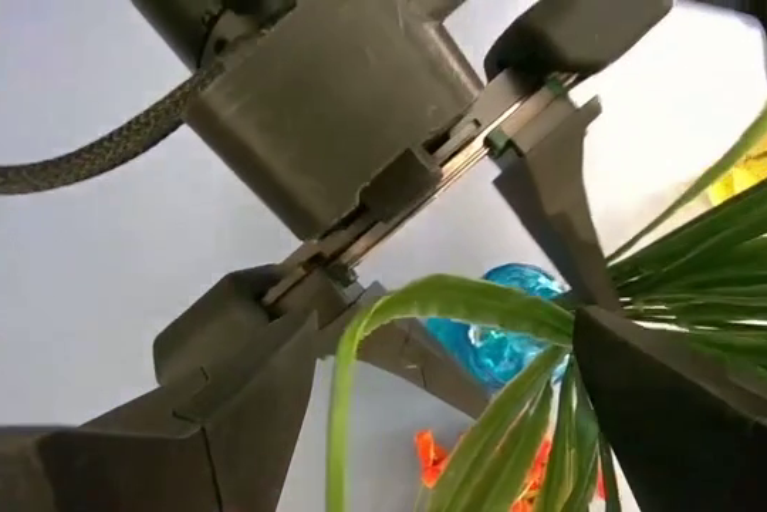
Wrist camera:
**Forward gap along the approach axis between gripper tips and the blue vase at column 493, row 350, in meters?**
About 0.100 m, forward only.

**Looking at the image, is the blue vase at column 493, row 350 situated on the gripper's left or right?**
Right, no doubt.

